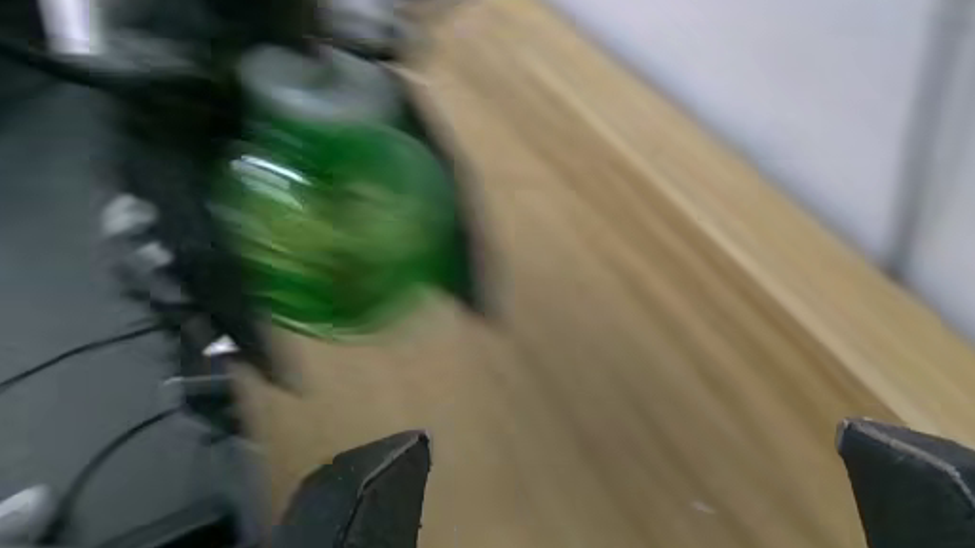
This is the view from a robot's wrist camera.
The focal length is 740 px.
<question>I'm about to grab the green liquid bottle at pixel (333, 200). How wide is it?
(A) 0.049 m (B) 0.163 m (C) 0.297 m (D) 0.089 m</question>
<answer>A</answer>
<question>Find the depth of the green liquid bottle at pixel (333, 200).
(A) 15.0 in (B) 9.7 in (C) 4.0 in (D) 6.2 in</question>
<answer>D</answer>
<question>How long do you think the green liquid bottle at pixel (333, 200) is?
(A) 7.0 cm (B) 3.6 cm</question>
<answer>A</answer>
